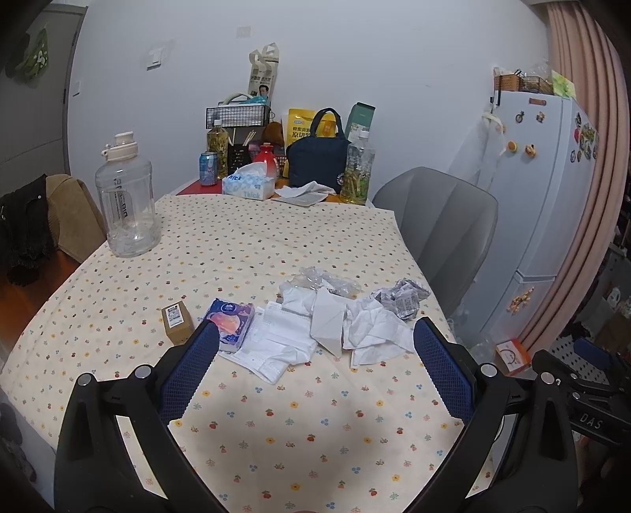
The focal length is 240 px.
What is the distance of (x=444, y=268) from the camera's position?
2.247ft

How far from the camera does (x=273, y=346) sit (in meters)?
0.257

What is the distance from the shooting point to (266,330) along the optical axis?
0.278 m

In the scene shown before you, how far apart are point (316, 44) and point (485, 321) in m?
1.578

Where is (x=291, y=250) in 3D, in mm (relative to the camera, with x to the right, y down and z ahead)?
(-44, -5, 455)

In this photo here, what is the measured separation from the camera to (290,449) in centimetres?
16.2

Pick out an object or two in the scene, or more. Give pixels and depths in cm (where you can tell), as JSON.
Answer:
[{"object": "flowered tablecloth", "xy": [276, 434], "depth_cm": 17.3}, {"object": "big clear water jug", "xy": [126, 201]}, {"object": "crumpled printed wrapper", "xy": [402, 300], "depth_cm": 29.6}, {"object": "dark bag", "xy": [316, 158], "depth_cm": 74.7}, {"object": "tissue box", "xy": [249, 186], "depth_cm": 64.1}, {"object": "purple tissue pack", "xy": [233, 324], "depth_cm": 26.2}]

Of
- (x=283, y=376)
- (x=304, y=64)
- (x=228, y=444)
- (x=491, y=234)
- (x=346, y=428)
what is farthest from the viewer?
(x=304, y=64)

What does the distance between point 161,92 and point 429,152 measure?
1.398 metres

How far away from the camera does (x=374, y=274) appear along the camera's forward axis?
423mm

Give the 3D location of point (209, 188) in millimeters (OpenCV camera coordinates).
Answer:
(-358, -219, 748)

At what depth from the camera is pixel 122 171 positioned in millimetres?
299

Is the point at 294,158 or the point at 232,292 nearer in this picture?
the point at 232,292

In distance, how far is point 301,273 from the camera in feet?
1.084

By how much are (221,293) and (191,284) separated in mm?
53

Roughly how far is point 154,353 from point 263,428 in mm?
153

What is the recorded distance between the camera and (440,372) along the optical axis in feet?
0.253

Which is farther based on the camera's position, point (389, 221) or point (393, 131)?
point (393, 131)
